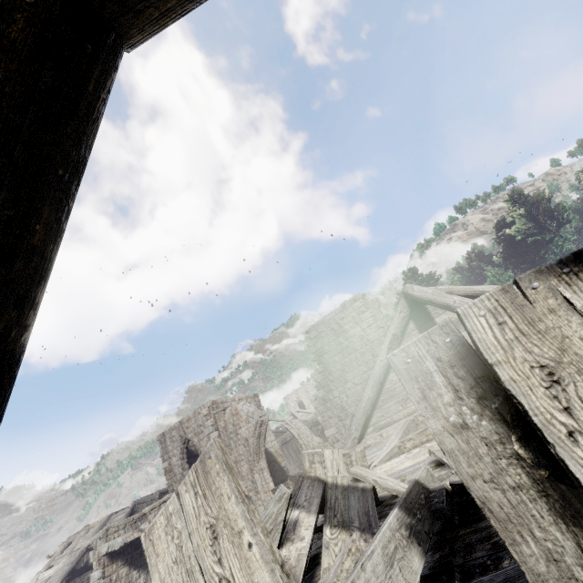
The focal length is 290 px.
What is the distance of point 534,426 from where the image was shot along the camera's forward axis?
28.6 inches

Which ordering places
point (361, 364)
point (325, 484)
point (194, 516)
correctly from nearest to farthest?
point (194, 516)
point (325, 484)
point (361, 364)

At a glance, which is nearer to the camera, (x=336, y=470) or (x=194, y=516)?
(x=194, y=516)

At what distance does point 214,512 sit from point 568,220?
53.4 meters

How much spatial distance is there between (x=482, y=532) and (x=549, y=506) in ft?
4.14

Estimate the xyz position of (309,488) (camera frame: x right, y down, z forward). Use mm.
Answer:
(163, 1809, 2674)

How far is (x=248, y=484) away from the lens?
60.6 feet

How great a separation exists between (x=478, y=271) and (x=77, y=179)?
202ft

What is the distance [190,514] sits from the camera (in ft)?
3.68

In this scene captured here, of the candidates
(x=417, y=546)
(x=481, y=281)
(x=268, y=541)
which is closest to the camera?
(x=268, y=541)

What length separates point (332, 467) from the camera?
293cm

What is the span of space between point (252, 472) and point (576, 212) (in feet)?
222

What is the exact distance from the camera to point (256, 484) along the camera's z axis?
18.2 metres

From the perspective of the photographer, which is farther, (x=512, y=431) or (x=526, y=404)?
(x=512, y=431)

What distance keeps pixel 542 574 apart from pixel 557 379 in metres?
0.49

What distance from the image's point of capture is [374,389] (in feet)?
29.5

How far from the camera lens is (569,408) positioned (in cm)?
70

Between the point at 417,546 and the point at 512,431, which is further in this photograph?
the point at 417,546

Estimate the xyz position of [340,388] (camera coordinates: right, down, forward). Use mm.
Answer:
(2847, 5668, 17031)

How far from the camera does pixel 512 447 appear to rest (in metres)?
0.81

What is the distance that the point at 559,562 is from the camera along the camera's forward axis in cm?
71

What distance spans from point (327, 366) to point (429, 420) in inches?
683

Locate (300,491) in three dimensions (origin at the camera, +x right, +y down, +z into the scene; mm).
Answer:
(78, 1813, 2643)
